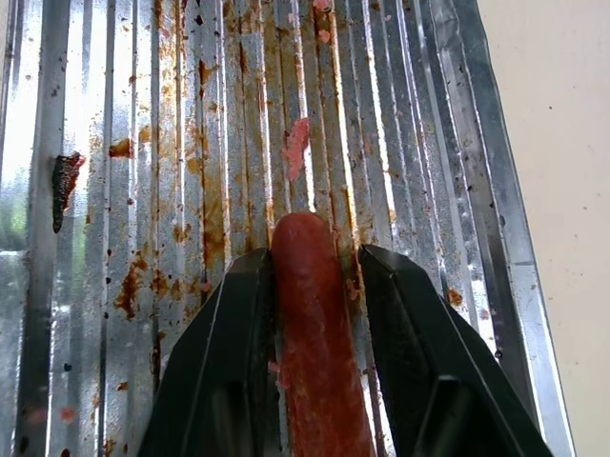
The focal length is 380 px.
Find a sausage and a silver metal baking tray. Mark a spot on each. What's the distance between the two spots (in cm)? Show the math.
Sausage: pixel (318, 370), depth ~ 8.6 cm
Silver metal baking tray: pixel (197, 86), depth ~ 11.1 cm
Gap in the image plane ~ 8.2 cm
Depth gap = 11.1 - 8.6 = 2.5 cm
Total distance = sqrt(gap in the image plane**2 + depth gap**2) = sqrt(8.2**2 + 2.5**2) = 8.6 cm
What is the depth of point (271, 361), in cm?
9.2
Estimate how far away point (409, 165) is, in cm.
11.8
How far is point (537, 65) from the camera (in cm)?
14.5
